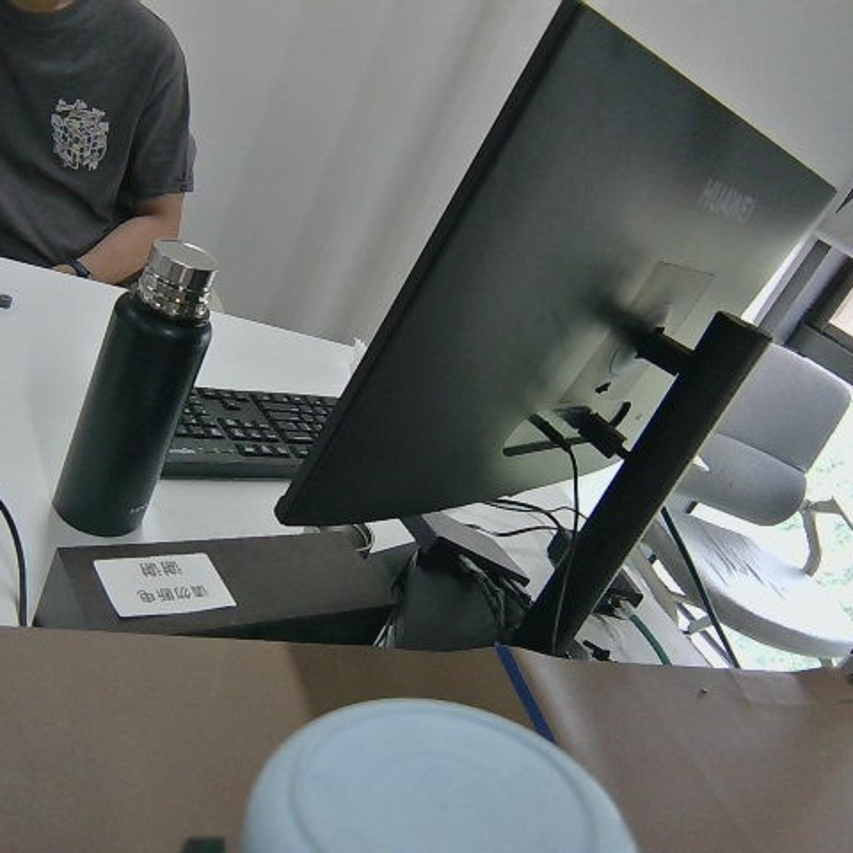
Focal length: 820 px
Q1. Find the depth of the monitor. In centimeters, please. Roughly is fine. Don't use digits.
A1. Forty-seven centimetres.

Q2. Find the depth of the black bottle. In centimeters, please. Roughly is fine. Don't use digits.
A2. Fifty-five centimetres.

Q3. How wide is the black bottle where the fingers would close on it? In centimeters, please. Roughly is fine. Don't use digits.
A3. Seven centimetres.

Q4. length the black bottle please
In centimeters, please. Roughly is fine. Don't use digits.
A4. Twenty-three centimetres.

